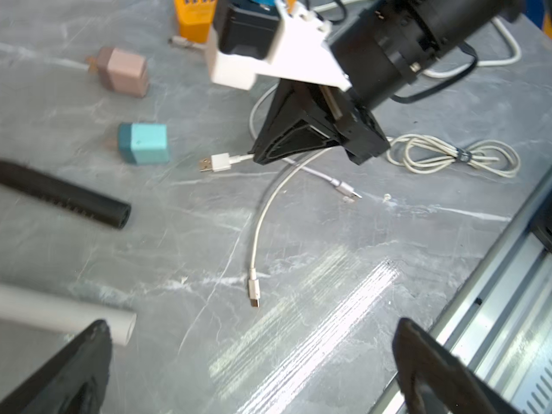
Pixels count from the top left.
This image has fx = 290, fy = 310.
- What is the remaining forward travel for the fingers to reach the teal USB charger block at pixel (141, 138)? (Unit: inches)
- 7.7 inches
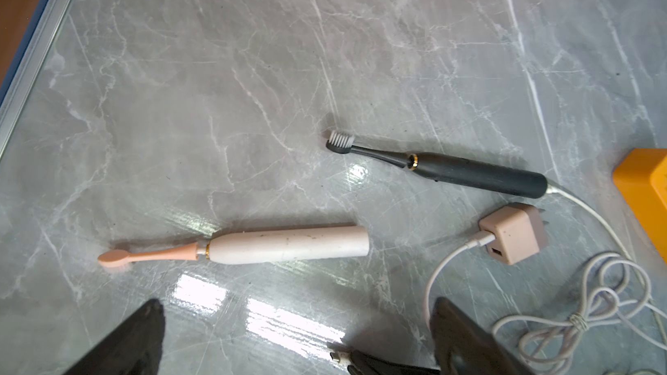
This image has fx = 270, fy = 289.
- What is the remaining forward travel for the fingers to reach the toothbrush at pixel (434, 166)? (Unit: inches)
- 6.1 inches
